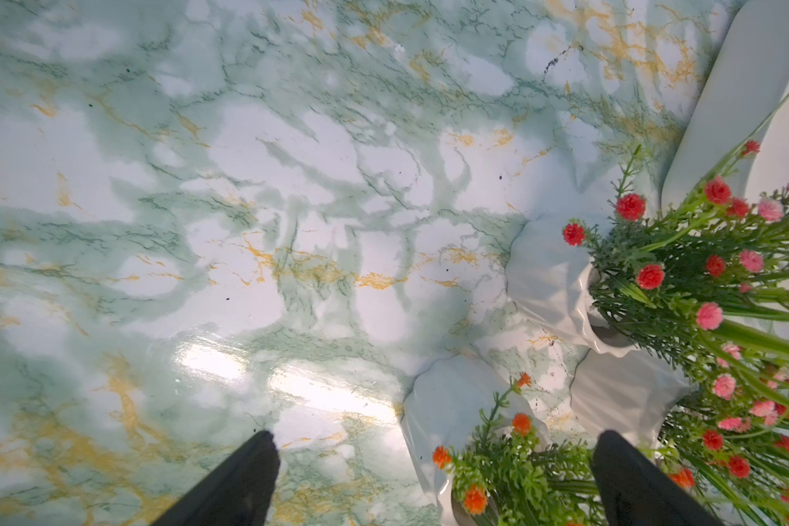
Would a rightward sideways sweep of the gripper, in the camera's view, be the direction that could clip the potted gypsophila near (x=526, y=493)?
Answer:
Yes.
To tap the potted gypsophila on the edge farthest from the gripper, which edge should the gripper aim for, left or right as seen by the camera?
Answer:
Right.
